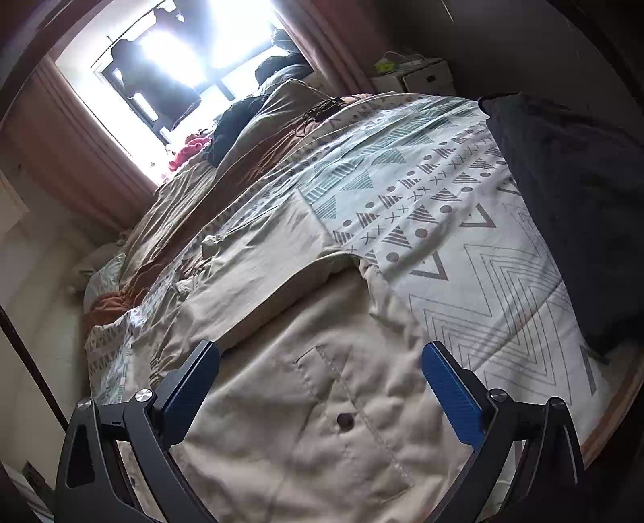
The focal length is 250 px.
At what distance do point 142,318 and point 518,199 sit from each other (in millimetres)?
1011

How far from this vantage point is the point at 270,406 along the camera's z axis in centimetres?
24.1

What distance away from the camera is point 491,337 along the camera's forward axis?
173mm

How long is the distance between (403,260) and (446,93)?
1.453 m

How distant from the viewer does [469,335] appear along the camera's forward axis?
0.611 ft

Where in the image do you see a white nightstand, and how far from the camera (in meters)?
(418, 75), 0.989 meters

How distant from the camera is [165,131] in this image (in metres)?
1.763

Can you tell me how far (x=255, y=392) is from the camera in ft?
0.845

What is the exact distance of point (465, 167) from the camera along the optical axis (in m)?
0.306

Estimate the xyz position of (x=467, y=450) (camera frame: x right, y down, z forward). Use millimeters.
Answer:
(102, 126, 127)

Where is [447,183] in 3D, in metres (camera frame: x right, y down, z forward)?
(0.169, -0.126, 0.308)

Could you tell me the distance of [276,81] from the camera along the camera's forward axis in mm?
1257

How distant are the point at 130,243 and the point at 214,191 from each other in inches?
27.25

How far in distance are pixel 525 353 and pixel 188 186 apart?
149.0 centimetres

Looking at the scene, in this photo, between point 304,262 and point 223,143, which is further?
point 223,143

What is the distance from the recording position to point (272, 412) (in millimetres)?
236

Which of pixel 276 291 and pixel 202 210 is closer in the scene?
pixel 276 291

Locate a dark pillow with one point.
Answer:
(571, 201)

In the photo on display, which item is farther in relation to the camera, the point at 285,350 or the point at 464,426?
the point at 285,350
